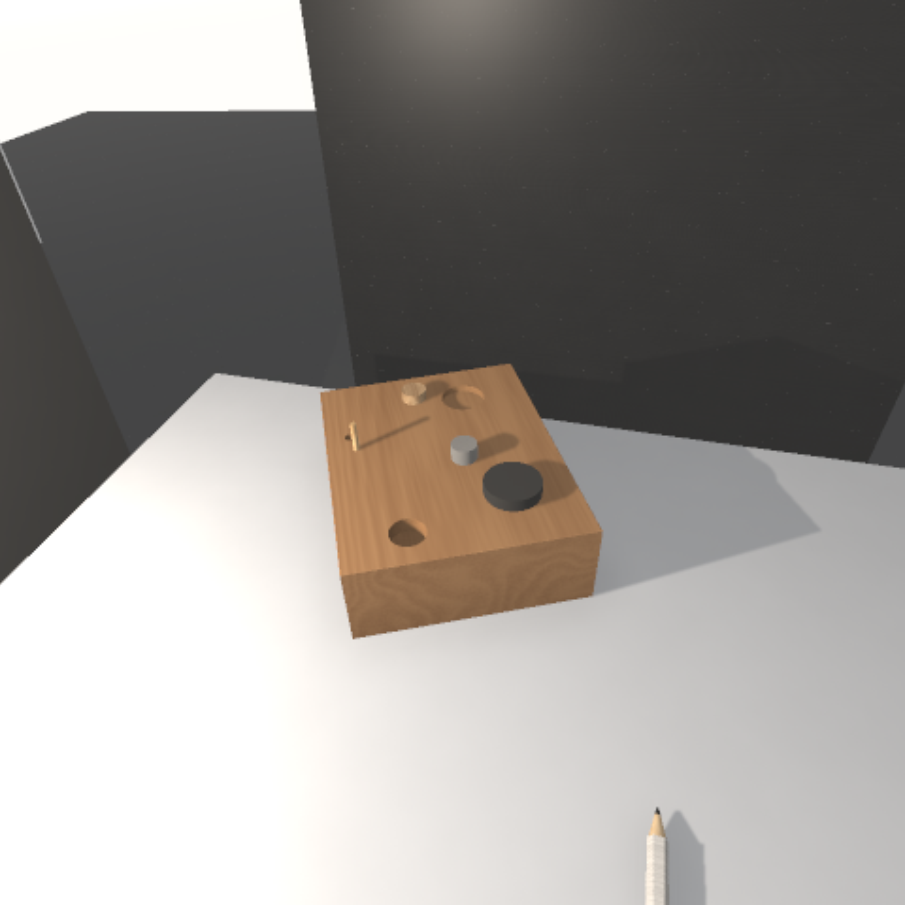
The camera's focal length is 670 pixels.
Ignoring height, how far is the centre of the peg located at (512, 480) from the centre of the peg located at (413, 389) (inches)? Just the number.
6
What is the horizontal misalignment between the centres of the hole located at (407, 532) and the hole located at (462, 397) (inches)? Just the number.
6
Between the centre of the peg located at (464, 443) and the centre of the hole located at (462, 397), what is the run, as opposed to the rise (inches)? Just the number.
3
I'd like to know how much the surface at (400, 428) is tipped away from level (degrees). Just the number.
0
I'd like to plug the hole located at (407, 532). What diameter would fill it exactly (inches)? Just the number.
1
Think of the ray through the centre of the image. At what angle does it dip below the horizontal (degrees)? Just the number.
39
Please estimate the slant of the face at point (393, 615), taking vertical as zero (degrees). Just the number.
0
